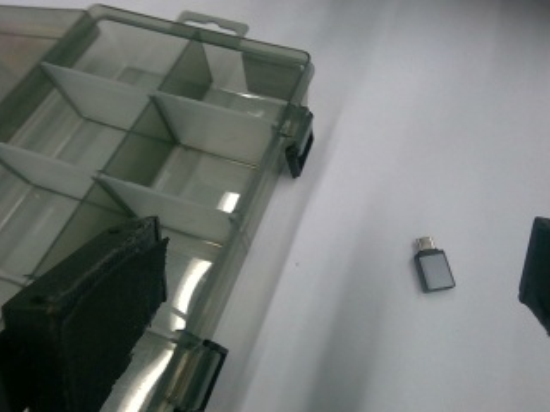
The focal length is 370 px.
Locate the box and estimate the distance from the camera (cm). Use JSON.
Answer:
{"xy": [117, 162], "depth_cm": 16.9}

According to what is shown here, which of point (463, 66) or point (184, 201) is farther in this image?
point (463, 66)

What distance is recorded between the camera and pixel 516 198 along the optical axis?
186mm

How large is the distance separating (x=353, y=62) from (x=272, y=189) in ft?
0.356

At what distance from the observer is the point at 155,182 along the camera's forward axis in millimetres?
202

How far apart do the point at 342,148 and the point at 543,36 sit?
0.172 meters

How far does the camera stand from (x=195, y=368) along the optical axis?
13.0 centimetres

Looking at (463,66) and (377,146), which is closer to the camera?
(377,146)

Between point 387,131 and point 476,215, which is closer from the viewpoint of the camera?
point 476,215

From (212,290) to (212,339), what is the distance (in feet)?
0.128

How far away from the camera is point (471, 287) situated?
0.167 metres

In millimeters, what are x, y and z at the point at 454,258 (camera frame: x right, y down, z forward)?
(88, 26, 174)

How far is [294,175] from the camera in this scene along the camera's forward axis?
195 mm

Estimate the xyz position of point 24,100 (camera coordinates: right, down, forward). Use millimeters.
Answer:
(-122, -52, 193)

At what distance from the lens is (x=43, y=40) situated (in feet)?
0.828

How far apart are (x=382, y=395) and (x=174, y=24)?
8.23 inches

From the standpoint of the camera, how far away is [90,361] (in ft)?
0.205

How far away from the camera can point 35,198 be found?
203 millimetres

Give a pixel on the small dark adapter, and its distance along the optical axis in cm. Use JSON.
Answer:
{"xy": [433, 263], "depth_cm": 16.8}
